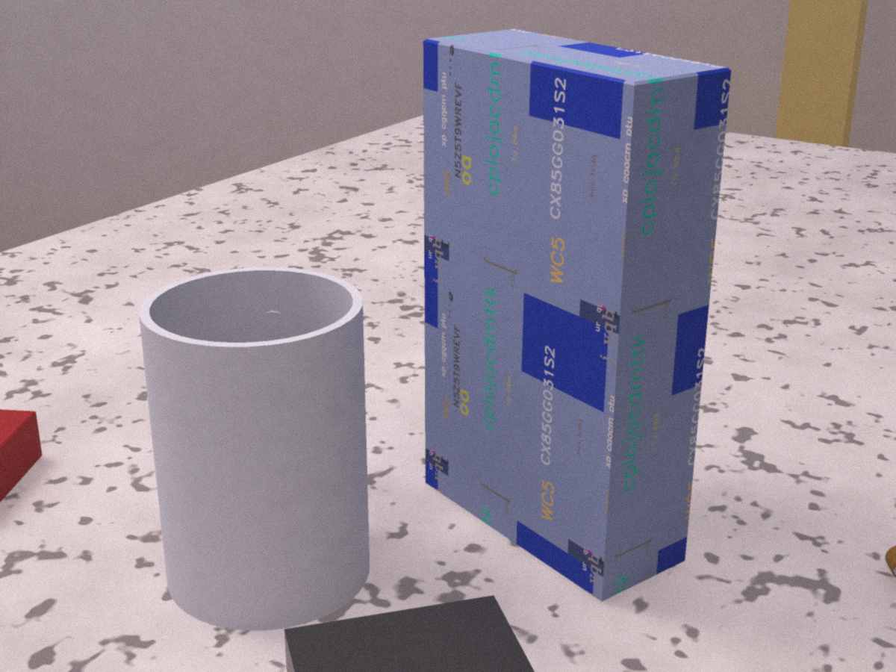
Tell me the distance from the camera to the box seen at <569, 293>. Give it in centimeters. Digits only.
35.7
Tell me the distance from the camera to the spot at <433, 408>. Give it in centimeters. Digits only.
43.3
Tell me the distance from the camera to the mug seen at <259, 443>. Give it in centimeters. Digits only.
34.1
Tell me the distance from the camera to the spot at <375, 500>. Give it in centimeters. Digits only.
43.9
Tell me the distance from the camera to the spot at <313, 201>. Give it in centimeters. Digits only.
80.7
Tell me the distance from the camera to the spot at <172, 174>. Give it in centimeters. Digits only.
327.4
